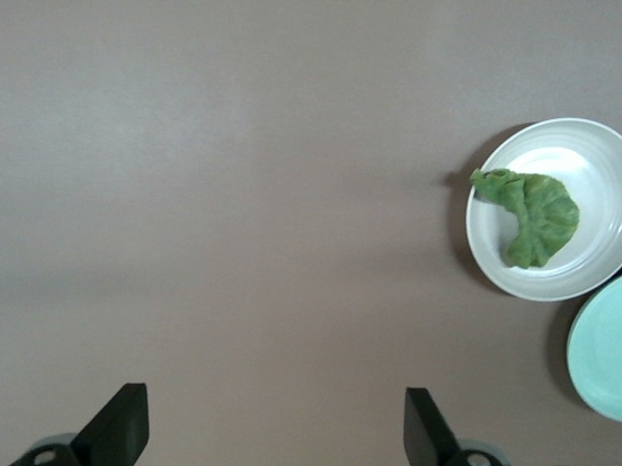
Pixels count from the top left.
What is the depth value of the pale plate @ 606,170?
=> 476 mm.
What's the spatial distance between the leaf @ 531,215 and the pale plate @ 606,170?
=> 93 mm.
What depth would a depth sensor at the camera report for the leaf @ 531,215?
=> 481 mm.
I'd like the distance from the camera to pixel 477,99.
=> 473 mm.
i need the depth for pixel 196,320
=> 511 mm.
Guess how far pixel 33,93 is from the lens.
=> 460 mm.
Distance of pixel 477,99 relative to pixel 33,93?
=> 474 mm.
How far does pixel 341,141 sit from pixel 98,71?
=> 267 mm.
